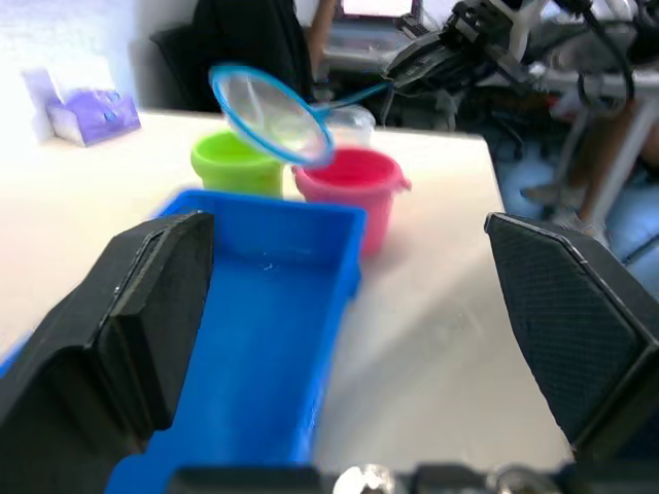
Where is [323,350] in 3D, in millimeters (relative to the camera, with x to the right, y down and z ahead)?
(-3, 62, 235)

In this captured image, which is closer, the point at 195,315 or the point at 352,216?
the point at 195,315

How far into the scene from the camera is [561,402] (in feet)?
0.231

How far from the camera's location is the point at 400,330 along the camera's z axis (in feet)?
1.150

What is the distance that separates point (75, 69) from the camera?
0.758m

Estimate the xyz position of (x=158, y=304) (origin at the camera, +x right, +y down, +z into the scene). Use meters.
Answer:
(-0.027, 0.009, 0.063)

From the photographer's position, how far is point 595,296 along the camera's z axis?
0.204 feet

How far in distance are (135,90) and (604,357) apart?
1058 millimetres

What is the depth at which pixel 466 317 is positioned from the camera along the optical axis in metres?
0.364

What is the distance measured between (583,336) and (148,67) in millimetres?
1089

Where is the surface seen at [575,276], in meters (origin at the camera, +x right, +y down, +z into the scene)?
(0.041, 0.005, 0.066)

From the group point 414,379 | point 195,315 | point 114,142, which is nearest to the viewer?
point 195,315

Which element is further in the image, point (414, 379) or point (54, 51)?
point (54, 51)

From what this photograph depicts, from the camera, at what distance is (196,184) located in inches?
22.42

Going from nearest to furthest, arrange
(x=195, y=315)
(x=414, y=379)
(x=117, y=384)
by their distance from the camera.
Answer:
(x=117, y=384), (x=195, y=315), (x=414, y=379)

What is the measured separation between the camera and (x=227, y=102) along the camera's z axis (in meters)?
0.344

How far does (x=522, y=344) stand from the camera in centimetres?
8.3

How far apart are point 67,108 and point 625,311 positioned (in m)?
0.811

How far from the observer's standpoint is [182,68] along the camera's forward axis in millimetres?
946

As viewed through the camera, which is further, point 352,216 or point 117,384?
point 352,216

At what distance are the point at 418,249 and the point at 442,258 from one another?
28 millimetres

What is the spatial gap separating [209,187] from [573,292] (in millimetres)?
409

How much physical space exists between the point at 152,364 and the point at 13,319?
38.9 cm
